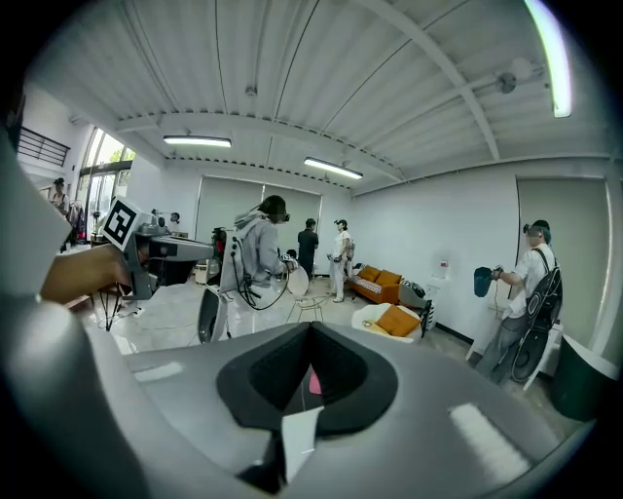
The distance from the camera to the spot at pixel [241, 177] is 3.57 meters.
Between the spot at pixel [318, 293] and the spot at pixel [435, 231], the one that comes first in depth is the spot at pixel [435, 231].
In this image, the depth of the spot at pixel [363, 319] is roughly 1.90 meters.
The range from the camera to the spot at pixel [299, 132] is 1.92 meters.
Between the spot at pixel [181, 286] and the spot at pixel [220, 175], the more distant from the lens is the spot at pixel [220, 175].
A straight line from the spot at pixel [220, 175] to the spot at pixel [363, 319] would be 4.58 meters long.
